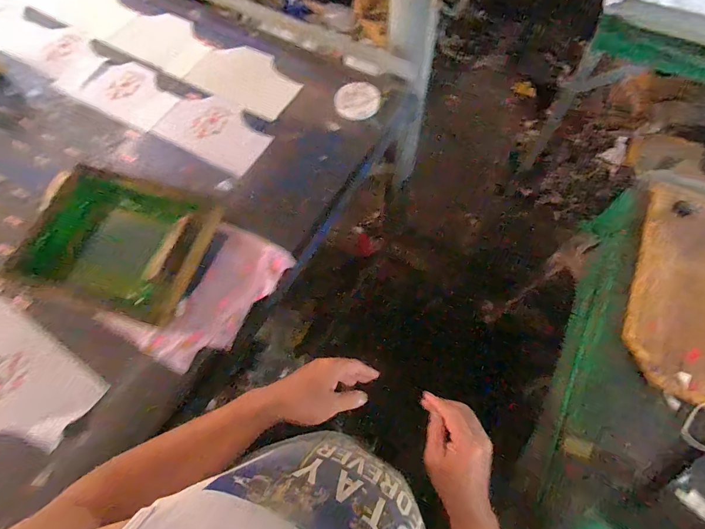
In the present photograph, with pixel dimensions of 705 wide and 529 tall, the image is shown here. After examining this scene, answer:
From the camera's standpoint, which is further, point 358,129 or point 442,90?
point 442,90

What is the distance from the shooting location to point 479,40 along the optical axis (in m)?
2.332

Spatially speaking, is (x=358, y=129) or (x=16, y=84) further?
(x=16, y=84)

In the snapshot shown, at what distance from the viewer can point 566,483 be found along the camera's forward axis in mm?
531

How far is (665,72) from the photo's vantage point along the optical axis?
1509mm

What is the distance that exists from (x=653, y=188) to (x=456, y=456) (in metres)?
0.652

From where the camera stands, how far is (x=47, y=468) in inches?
21.53

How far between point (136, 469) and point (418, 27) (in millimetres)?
942

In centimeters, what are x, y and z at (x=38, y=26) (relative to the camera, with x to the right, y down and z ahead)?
(-91.7, -69.8, 104.8)

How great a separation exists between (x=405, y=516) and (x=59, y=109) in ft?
3.673

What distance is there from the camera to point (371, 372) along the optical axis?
53.7 centimetres

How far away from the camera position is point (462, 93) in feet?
8.276

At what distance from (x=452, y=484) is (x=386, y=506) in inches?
4.58

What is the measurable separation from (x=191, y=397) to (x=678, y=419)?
78.6cm

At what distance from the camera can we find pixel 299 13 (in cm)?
221.1

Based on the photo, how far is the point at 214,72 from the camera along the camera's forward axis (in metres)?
0.864

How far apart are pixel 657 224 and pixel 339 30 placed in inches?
81.62

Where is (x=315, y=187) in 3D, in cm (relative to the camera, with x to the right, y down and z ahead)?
(-7.8, -16.4, 74.0)

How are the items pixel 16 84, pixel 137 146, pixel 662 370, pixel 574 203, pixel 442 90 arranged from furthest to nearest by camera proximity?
pixel 442 90 > pixel 574 203 > pixel 16 84 > pixel 137 146 > pixel 662 370

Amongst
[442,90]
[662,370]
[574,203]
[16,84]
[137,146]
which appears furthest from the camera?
[442,90]

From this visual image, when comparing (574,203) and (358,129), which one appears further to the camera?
(574,203)

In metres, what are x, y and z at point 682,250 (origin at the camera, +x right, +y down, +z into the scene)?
(0.608, -0.027, 0.625)

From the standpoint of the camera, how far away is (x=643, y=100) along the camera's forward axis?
1.612 metres
